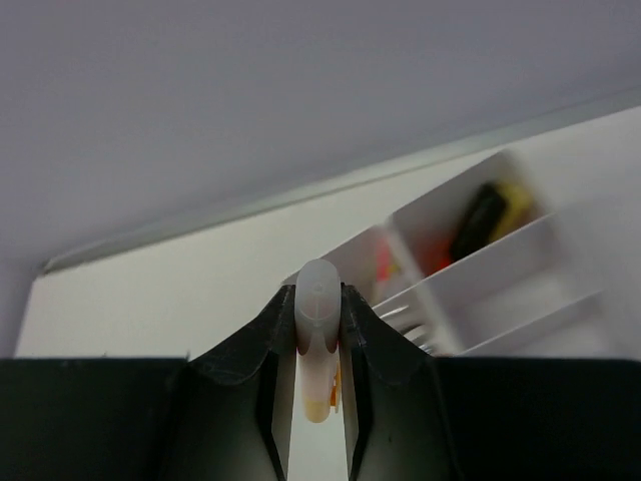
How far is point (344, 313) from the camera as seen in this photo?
11.2 cm

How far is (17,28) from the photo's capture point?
0.963 feet

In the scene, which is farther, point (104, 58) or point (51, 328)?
point (51, 328)

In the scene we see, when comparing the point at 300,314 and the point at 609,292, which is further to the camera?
the point at 609,292

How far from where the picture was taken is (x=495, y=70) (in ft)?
1.149

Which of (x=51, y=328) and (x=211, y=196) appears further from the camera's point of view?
(x=51, y=328)

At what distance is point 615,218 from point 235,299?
1.326 feet

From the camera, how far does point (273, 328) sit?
0.098 meters

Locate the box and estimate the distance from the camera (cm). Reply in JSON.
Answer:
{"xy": [501, 274], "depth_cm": 31.3}

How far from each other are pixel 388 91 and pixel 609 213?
0.724 feet

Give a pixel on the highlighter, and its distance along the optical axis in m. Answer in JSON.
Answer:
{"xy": [318, 336], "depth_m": 0.120}

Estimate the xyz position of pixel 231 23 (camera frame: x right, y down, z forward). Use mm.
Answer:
(-65, -163, 297)

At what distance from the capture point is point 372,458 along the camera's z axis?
64 millimetres

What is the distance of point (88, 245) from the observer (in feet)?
2.320

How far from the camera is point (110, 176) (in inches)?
19.60

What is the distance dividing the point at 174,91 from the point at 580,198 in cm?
37.9

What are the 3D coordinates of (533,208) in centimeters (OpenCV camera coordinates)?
(14.7, -2.0, 26.6)

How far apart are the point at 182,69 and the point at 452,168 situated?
281 mm

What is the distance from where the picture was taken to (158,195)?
55.3cm
